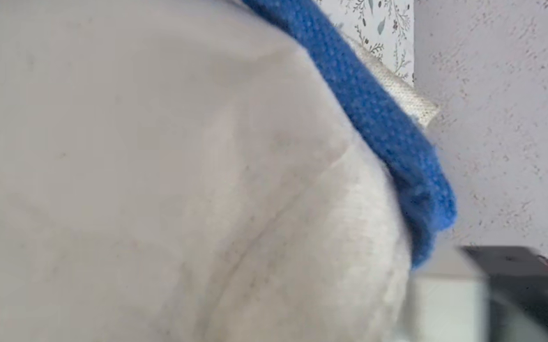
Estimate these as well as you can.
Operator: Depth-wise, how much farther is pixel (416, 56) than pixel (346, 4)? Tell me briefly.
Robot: by 23.7 centimeters
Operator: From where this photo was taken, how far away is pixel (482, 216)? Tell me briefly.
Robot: I'd say 78.3 centimeters.
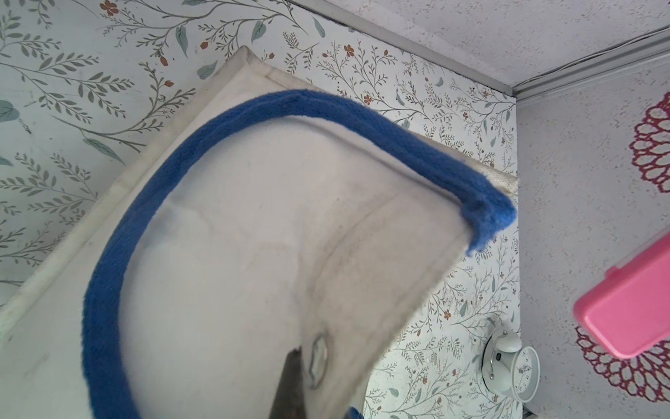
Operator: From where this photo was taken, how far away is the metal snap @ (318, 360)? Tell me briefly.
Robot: I'd say 8.4 centimeters.
